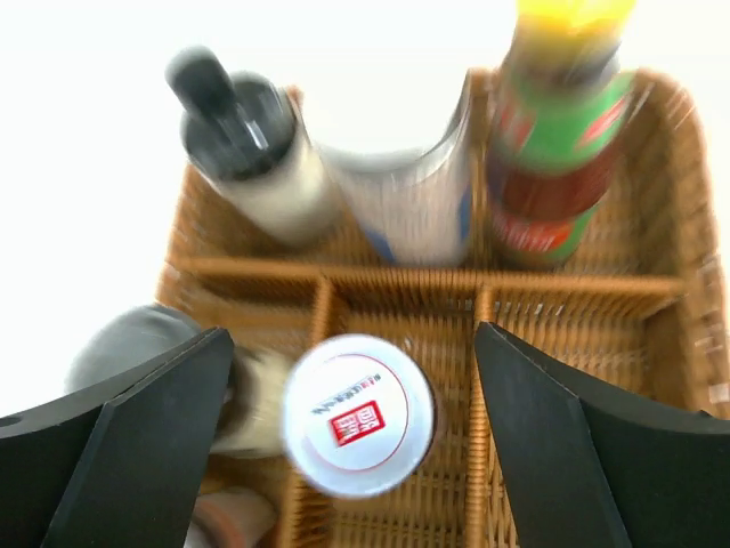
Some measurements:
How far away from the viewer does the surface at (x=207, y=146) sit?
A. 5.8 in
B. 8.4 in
B.
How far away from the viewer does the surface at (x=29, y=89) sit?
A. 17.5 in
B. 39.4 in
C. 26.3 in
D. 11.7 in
A.
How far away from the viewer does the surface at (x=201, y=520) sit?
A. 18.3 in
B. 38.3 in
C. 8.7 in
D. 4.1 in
C.
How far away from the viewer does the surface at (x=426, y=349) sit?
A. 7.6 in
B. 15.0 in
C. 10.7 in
C.
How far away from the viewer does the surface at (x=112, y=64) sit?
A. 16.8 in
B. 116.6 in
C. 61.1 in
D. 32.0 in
A.
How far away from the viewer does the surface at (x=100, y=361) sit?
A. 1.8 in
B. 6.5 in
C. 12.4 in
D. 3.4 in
B.
